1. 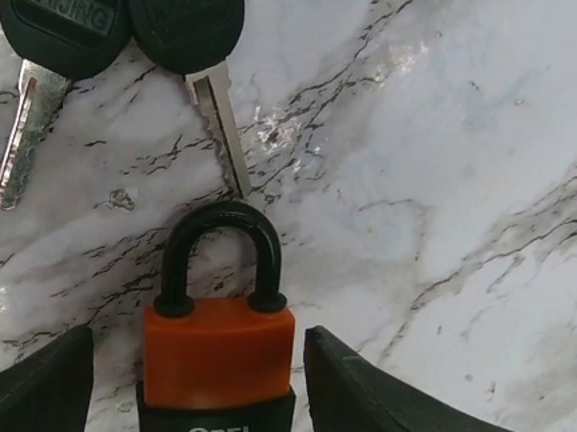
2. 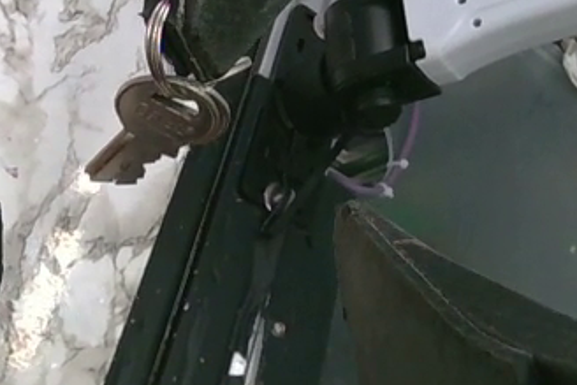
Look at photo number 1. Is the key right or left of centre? left
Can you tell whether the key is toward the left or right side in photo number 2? left
